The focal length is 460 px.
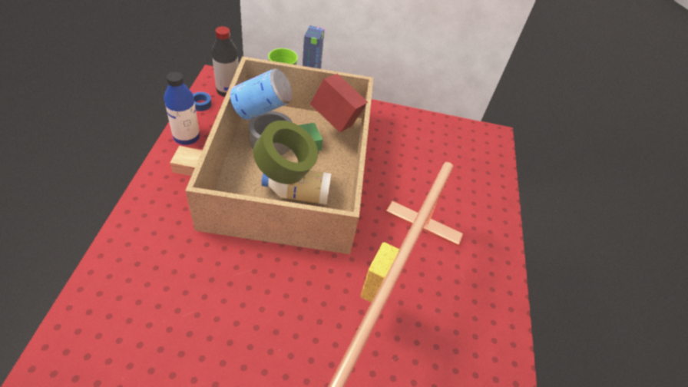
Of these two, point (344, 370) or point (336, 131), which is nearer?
point (344, 370)

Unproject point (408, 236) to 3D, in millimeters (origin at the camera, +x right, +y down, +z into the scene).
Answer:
(98, 65, 705)

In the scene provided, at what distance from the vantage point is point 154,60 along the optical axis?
7.474ft

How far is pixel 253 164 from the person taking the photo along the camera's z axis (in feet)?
3.294

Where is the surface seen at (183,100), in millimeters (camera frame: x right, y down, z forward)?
(-323, -186, 937)

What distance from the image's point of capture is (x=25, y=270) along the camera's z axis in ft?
4.983

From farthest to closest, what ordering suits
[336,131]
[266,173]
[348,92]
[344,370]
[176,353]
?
[336,131] → [348,92] → [266,173] → [176,353] → [344,370]

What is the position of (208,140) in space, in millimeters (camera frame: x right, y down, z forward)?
(-255, -99, 873)

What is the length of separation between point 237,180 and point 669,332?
1.621 meters

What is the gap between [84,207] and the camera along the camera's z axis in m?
1.697

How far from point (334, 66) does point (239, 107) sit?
65.5 centimetres

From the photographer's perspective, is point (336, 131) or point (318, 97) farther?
point (336, 131)

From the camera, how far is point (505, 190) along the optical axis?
1046 millimetres

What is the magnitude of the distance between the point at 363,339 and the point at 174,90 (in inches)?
24.59

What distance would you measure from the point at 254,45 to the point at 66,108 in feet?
3.378

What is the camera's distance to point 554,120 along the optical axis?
7.674 ft

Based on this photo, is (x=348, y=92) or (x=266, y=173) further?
(x=348, y=92)

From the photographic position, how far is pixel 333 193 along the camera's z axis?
97.8 centimetres

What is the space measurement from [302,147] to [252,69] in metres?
0.277

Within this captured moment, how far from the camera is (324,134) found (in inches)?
42.85

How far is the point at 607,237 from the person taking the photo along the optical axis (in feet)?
6.213

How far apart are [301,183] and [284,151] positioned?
0.483 ft

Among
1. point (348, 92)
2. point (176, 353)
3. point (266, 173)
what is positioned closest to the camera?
point (176, 353)
